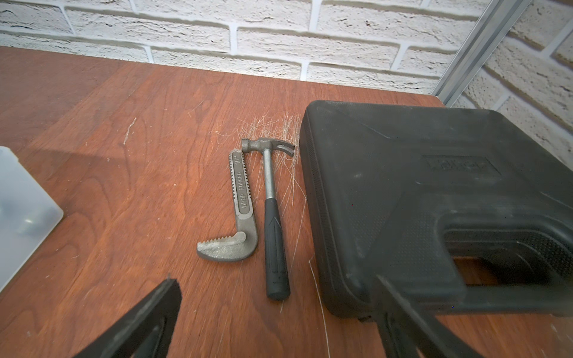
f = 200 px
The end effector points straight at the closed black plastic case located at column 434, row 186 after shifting 0.120 m right and 0.012 m up.
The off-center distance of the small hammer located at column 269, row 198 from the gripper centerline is 0.008 m left.
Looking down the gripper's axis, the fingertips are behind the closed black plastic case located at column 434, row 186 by 0.073 m.
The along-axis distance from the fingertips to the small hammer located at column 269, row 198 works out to 0.099 m.
